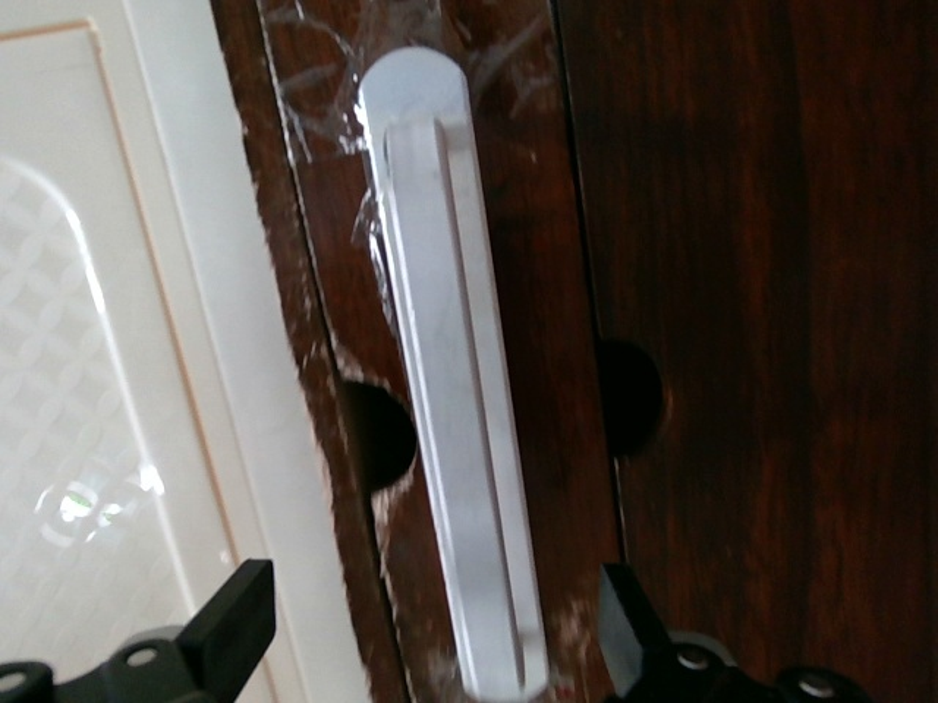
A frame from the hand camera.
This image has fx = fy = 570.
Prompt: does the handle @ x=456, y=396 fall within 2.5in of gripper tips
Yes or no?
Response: Yes.

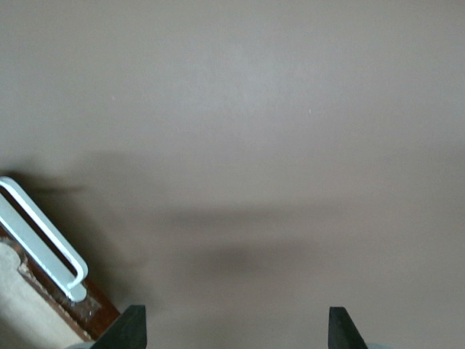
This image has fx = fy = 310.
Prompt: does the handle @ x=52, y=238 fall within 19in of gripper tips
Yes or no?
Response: Yes.

